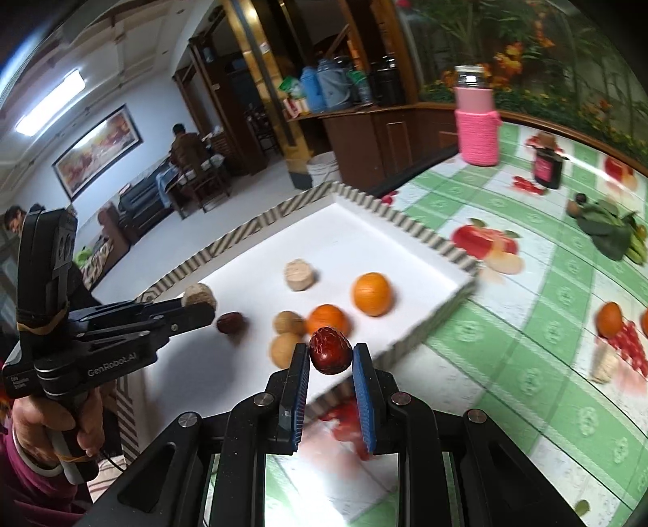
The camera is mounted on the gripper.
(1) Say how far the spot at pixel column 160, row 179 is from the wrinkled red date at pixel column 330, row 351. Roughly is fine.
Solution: 377 centimeters
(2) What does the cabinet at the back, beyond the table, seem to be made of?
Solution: Dark brown wood
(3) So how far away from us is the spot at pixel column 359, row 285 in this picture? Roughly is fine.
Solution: The spot at pixel column 359, row 285 sits about 19 centimeters away.
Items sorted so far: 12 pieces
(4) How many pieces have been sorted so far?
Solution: So far, 12 pieces have been sorted.
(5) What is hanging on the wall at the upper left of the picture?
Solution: A framed picture
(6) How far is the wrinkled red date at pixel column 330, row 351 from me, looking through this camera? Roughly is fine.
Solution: Roughly 11 centimeters.
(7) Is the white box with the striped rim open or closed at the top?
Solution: The box is open at the top.
